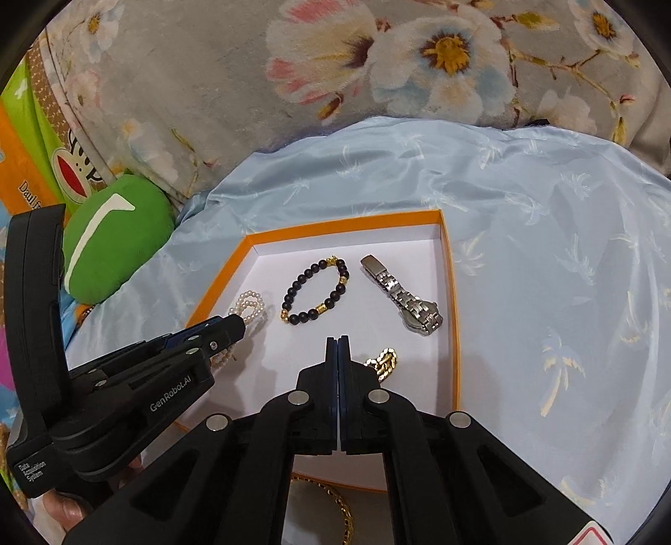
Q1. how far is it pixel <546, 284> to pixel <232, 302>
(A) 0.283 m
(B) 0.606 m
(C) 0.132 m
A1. (A)

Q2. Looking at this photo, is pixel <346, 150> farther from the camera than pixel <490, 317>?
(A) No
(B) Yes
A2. (B)

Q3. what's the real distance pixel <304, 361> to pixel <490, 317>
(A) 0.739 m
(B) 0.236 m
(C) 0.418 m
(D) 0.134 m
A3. (D)

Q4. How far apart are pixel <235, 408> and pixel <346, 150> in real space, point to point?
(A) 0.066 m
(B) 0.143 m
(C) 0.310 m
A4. (C)

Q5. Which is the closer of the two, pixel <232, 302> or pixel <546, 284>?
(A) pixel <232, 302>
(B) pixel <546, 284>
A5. (B)

